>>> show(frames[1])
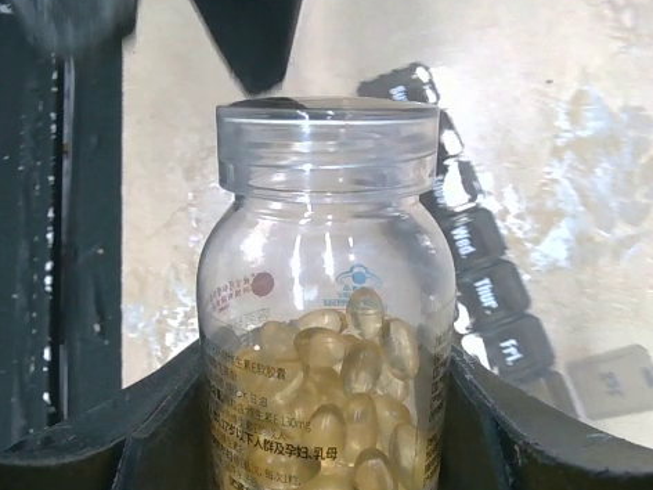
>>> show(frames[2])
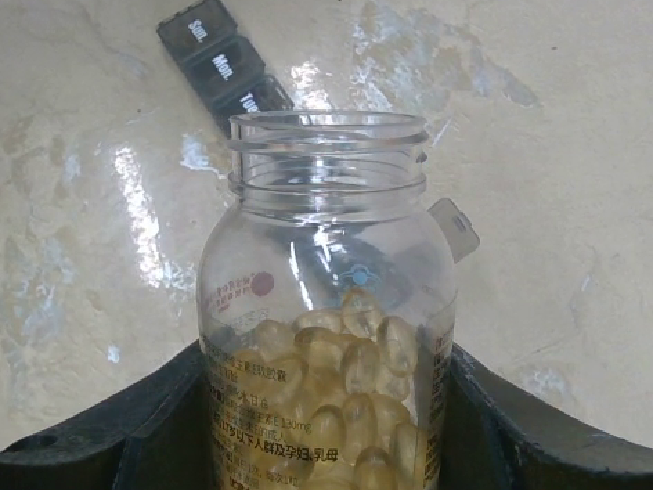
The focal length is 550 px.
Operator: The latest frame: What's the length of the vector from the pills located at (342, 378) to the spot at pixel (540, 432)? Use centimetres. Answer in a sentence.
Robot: The vector from the pills located at (342, 378) to the spot at pixel (540, 432) has a length of 3.2 centimetres.
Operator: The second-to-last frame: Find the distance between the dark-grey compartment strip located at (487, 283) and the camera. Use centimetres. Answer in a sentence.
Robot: The dark-grey compartment strip located at (487, 283) is at a depth of 26.2 centimetres.
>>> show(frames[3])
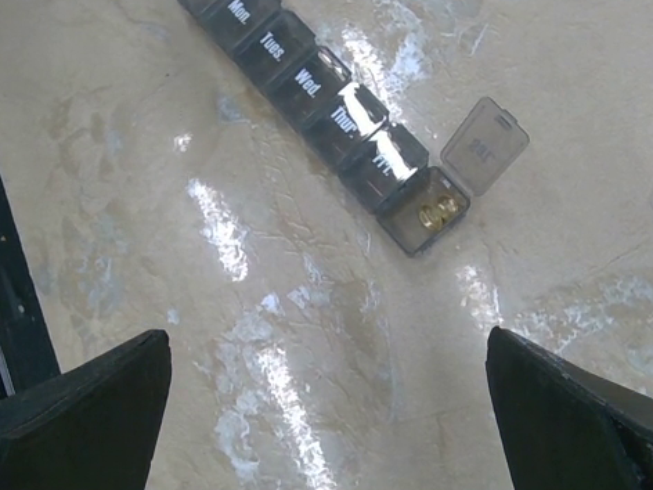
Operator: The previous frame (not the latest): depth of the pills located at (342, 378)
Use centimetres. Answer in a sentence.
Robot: From the lens, the pills located at (342, 378) are about 9.1 centimetres away.
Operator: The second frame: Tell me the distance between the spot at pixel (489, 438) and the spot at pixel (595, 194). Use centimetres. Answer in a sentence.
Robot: The distance from the spot at pixel (489, 438) to the spot at pixel (595, 194) is 25.9 centimetres.
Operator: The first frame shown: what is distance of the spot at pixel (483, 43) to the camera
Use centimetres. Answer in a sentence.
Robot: From the lens, the spot at pixel (483, 43) is about 31.5 centimetres away.
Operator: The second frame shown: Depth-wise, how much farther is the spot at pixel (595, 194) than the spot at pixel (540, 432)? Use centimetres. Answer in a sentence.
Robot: Depth-wise, the spot at pixel (595, 194) exceeds the spot at pixel (540, 432) by 22.5 centimetres.
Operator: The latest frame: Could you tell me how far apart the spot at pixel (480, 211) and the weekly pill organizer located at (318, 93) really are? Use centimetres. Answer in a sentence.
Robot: From the spot at pixel (480, 211) to the weekly pill organizer located at (318, 93) it is 9.9 centimetres.
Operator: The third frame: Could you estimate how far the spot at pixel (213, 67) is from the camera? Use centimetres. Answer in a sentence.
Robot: The estimated depth of the spot at pixel (213, 67) from the camera is 31.3 centimetres.
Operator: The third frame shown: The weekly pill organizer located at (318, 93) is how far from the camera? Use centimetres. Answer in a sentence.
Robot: Along the camera's viewing axis, the weekly pill organizer located at (318, 93) is 27.2 centimetres out.
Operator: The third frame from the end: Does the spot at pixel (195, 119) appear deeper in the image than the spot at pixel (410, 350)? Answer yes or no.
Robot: Yes.
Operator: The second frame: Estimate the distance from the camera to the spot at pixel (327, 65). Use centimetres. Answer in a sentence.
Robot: The range from the camera to the spot at pixel (327, 65) is 32.2 centimetres.
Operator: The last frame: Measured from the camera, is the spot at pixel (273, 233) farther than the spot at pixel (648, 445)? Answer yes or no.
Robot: Yes.
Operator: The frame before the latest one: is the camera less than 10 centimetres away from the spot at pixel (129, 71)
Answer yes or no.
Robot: No.
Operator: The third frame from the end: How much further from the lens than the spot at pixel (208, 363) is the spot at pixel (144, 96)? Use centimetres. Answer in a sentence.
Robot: The depth of the spot at pixel (144, 96) exceeds that of the spot at pixel (208, 363) by 22.6 centimetres.
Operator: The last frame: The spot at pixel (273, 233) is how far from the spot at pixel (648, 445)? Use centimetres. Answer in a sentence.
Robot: Measured point to point, the spot at pixel (648, 445) and the spot at pixel (273, 233) are 22.8 centimetres apart.
